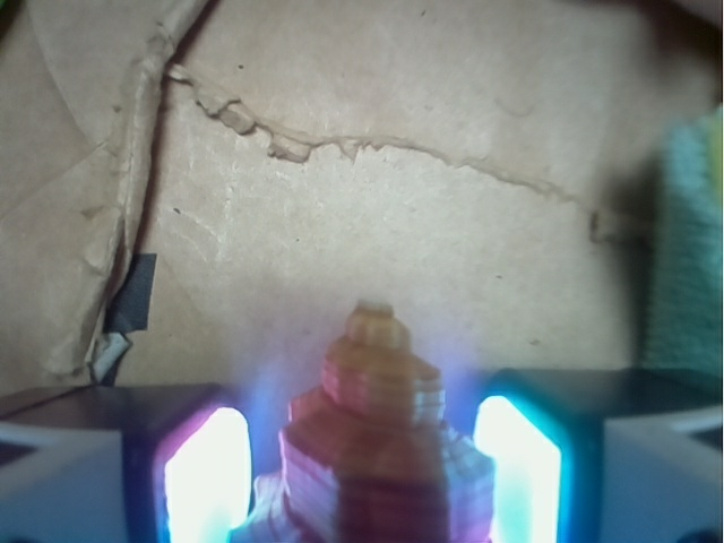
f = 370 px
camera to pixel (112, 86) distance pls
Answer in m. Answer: Roughly 0.065m.
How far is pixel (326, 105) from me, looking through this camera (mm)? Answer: Around 66mm.
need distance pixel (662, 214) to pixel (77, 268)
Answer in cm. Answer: approx 10.8cm
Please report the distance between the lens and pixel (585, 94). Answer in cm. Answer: 6.6cm or so.
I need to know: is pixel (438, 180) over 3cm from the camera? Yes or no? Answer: Yes.
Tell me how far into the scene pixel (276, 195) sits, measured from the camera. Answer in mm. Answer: I'd say 65mm.
